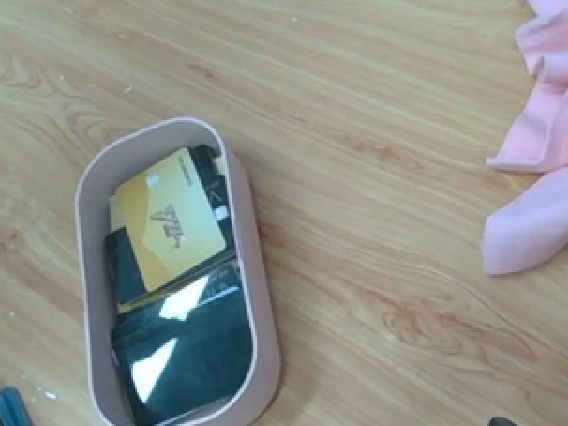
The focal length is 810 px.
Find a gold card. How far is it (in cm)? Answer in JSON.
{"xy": [162, 211], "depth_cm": 48.7}
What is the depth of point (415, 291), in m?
0.437
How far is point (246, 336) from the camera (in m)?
0.440
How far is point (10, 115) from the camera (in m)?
0.602
